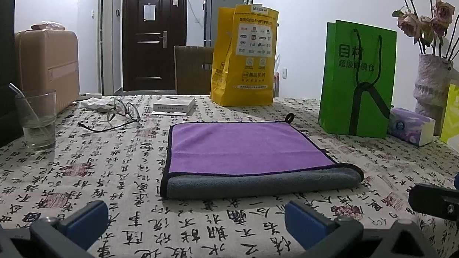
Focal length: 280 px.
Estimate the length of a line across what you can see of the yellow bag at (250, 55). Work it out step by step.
Physical size ≈ 19.1 cm
Endpoints: (213, 53), (274, 57)
Size in pixels = √((274 − 213)² + (57 − 53)²) = 61 px
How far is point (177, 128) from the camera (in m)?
0.594
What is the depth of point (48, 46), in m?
0.575
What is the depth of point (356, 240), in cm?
7.7
